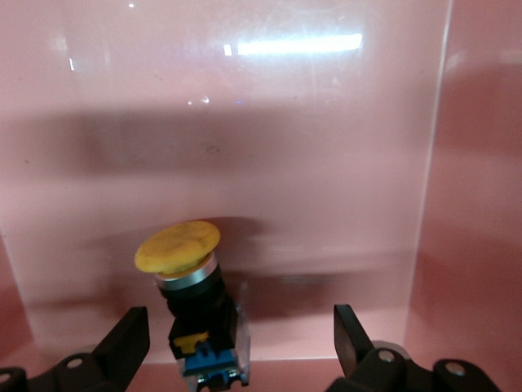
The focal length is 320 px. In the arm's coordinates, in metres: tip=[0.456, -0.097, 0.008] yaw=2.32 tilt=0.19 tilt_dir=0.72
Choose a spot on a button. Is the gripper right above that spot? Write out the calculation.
Button: at (196, 302)
Where the gripper would land: (242, 312)
Gap right in the image: about -0.019 m
Gap up in the image: about 0.019 m
Image right, in the arm's axes = (cos(yaw), sin(yaw)) = (cos(2.32), sin(2.32)) = (-0.681, 0.732)
Image up, in the arm's axes = (-sin(yaw), cos(yaw)) = (-0.732, -0.681)
Move = gap right * image right + gap up * image up = -0.019 * (-0.681, 0.732) + 0.019 * (-0.732, -0.681) = (-0.001, -0.027) m
New position = tip + move = (0.456, -0.097) + (-0.001, -0.027) = (0.455, -0.124) m
Length of the move = sqrt((-0.001)^2 + (-0.027)^2) = 0.027 m
Lined up (within 0.02 m)? 0.027 >= 0.02, so no
